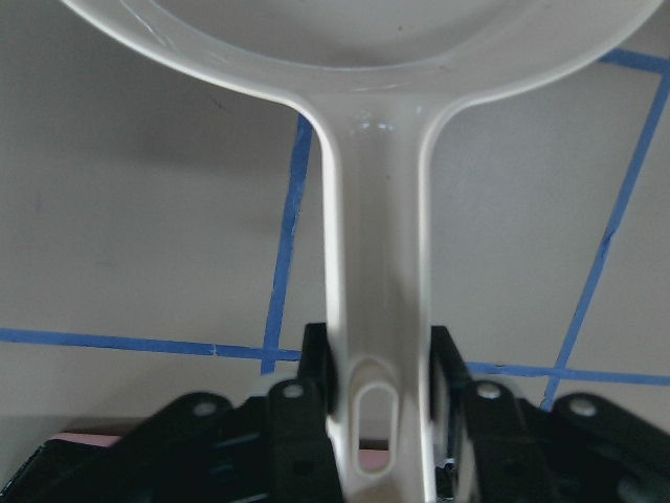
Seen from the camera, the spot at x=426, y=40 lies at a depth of 18.2 cm.
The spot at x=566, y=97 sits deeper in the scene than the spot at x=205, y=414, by 22.9 cm.
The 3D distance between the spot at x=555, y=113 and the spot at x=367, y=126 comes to 24.4 cm.
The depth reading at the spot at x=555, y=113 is 33.1 cm.
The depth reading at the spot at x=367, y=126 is 13.9 cm.
